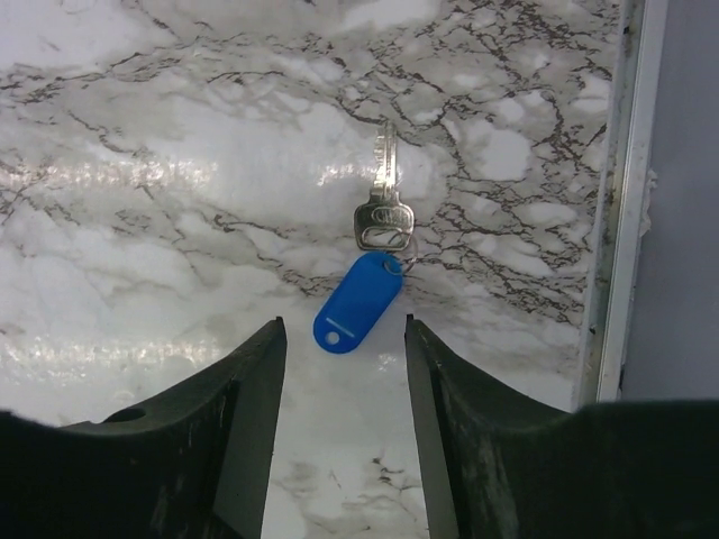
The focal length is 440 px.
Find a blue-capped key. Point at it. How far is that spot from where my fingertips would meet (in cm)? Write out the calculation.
Where the fingertips would meet: pixel (344, 330), depth ≈ 14.9 cm
Blue-capped key: pixel (371, 285), depth ≈ 18.4 cm
Forward = object depth - fingertip depth = 18.4 - 14.9 = 3.5 cm
Right of the fingertips ≈ 1.0 cm
Down from the fingertips ≈ -1.4 cm
Total distance = sqrt(forward^2 + right^2 + down^2) = sqrt(3.5^2 + 1.0^2 + (-1.4)^2) = 3.9 cm
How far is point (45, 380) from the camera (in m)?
0.188
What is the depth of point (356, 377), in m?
0.194
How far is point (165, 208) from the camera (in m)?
0.179
